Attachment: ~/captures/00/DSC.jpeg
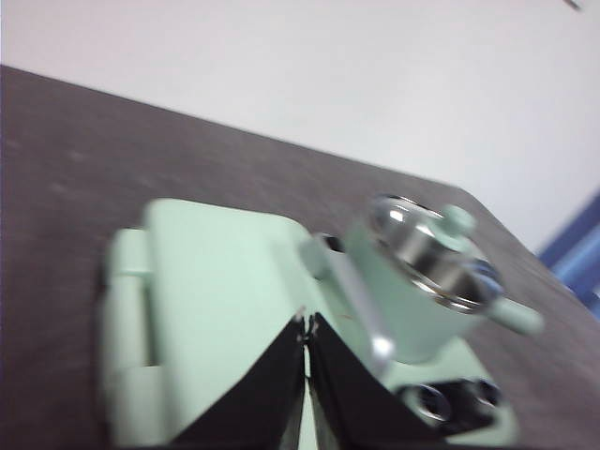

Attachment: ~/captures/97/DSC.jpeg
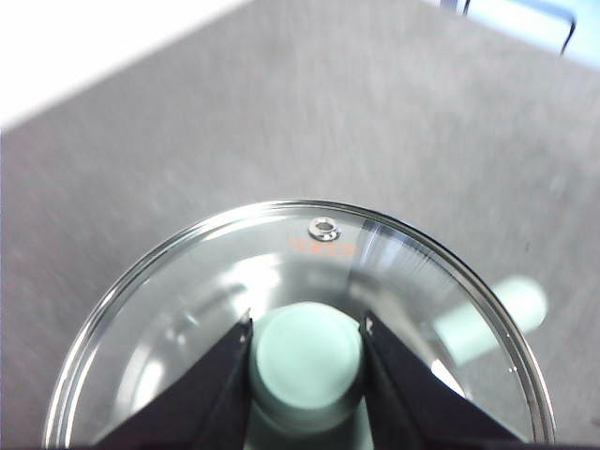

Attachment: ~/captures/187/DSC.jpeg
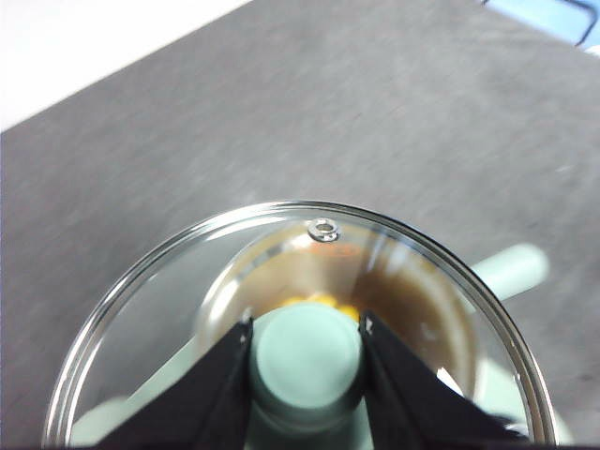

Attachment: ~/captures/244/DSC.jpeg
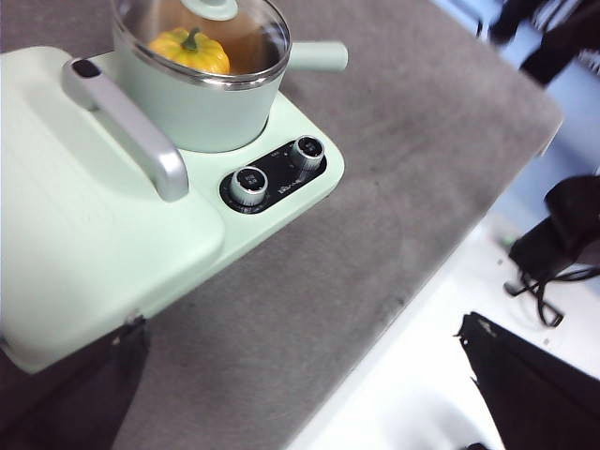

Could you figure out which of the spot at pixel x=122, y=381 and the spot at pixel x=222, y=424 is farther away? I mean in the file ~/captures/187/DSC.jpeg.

The spot at pixel x=122, y=381.

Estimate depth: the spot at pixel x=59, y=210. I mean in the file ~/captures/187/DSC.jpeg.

0.436 m.

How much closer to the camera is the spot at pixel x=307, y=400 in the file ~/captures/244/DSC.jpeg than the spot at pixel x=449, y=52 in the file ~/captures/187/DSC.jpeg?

0.264 m.

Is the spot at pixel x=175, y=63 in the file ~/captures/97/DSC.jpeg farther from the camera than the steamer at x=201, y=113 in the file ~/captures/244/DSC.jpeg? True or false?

True.

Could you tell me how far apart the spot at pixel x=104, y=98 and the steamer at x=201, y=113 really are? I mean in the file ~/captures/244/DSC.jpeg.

0.077 m.

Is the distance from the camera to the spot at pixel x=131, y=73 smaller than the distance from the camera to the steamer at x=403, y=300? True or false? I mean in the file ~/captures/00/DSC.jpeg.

False.

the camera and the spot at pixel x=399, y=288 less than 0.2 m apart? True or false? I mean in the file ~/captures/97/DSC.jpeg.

True.

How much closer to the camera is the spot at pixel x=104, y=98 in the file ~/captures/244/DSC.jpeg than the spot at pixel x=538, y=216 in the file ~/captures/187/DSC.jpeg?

0.149 m.

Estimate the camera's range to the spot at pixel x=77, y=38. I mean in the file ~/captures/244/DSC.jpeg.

0.516 m.

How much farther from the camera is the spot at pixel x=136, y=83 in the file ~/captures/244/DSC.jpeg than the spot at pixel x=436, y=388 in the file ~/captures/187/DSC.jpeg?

0.277 m.

